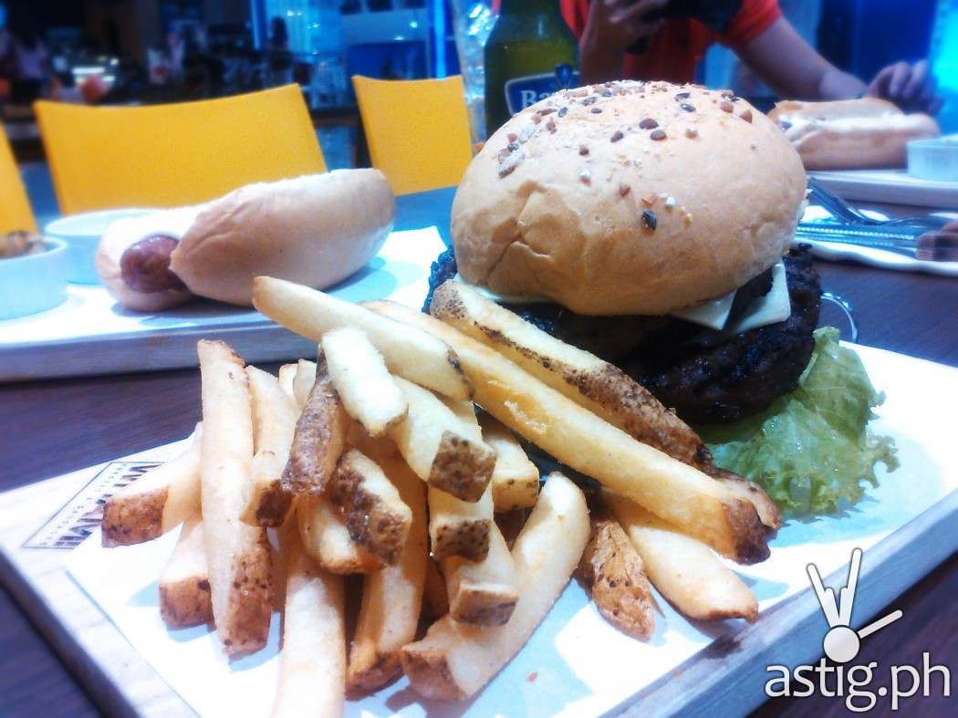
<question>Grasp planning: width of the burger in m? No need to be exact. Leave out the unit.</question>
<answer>0.11</answer>
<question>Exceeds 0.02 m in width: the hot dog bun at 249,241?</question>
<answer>Yes.</answer>
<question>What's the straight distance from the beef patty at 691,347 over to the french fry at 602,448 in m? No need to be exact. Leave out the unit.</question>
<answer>0.07</answer>
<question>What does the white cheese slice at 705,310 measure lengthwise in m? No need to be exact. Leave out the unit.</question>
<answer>0.10</answer>
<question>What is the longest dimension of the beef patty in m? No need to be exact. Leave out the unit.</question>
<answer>0.12</answer>
